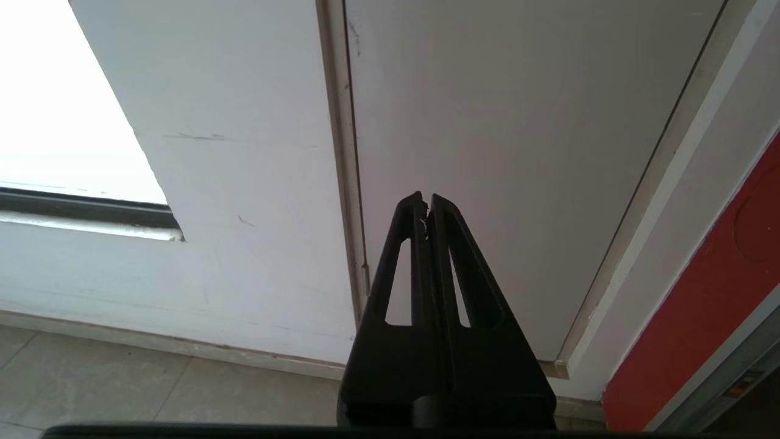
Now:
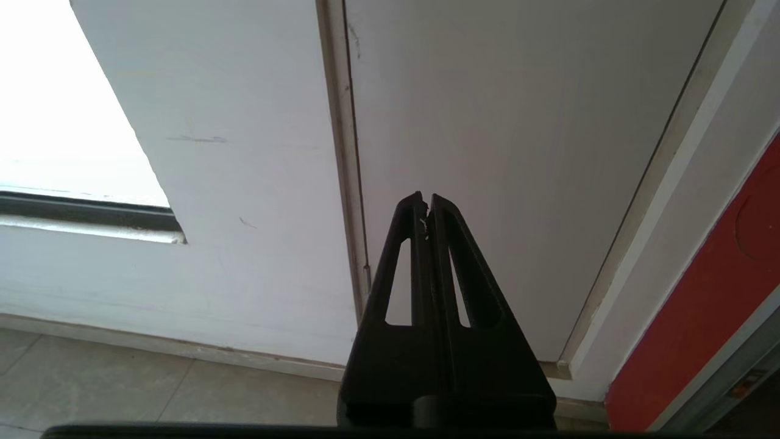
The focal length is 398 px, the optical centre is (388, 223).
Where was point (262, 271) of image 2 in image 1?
[260, 269]
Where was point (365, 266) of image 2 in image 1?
[364, 265]
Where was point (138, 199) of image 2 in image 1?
[135, 196]
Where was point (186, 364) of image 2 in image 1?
[183, 361]
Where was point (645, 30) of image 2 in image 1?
[645, 31]
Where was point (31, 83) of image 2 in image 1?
[27, 78]
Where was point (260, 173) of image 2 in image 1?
[259, 171]
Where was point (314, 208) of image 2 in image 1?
[313, 207]
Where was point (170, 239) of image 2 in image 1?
[168, 236]
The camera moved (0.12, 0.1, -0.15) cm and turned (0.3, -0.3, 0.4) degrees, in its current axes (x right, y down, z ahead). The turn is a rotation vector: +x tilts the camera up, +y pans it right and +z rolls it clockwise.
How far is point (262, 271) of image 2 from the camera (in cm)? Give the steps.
Same point in image 1: (260, 269)
Lens distortion: small
With the camera's turn undone = (260, 269) rotated by (-0.3, 0.3, -0.4) degrees = (263, 272)
Shift in x = 263 − 262 = 1 px, too small to triangulate
Depth ≈ 95.9 cm
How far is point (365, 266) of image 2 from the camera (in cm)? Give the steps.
Same point in image 1: (364, 265)
Lens distortion: small
With the camera's turn undone = (364, 265) rotated by (-0.3, 0.3, -0.4) degrees = (366, 267)
Shift in x = 366 − 365 = 1 px, too small to triangulate
Depth ≈ 93.3 cm
